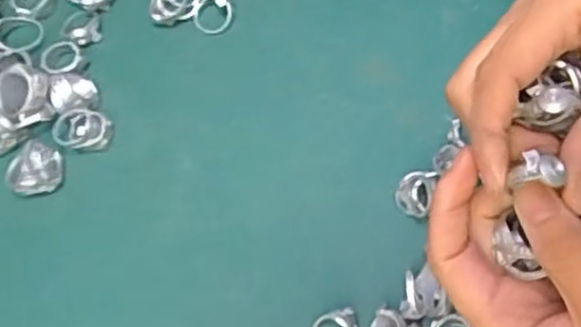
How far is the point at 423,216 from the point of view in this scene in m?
0.34

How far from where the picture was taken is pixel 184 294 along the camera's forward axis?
1.237ft

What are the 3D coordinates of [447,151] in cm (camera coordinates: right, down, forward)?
(7.7, -0.6, 34.9)

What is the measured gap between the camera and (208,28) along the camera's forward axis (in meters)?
0.42

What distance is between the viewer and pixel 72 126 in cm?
41.3

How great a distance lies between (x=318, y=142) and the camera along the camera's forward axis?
38.6cm

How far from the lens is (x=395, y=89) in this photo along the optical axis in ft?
1.25

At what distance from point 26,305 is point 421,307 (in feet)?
0.64

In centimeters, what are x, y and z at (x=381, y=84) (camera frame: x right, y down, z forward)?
(4.9, -4.2, 38.4)

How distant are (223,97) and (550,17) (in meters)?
0.22

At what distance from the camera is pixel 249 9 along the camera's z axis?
42.0 cm

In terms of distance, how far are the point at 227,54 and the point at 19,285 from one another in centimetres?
15.3

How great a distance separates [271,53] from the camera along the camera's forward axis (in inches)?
16.14

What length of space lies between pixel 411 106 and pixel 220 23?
0.397ft

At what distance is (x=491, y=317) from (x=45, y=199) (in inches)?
10.08

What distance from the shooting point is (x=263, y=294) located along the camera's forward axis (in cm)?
36.5

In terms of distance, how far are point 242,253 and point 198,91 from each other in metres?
0.09

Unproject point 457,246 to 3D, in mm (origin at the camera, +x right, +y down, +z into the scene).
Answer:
(57, 28, 245)
